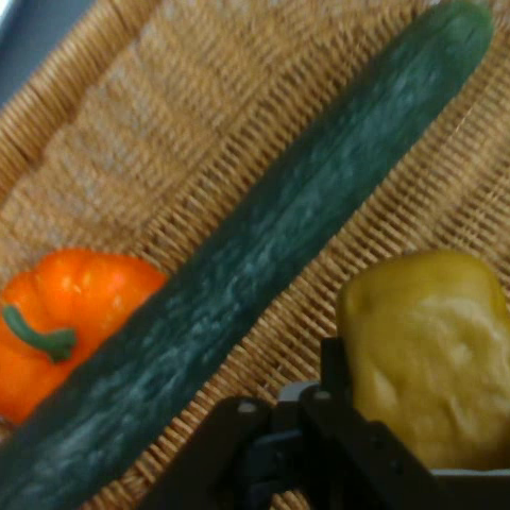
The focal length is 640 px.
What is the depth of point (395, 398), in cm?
15.6
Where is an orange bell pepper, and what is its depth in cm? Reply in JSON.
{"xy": [60, 319], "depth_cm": 23.3}
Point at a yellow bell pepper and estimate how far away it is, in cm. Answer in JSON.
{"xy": [435, 351], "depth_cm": 15.7}
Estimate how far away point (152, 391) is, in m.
0.209
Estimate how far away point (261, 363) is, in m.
0.281
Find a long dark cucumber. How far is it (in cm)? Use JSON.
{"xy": [267, 244], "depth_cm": 23.4}
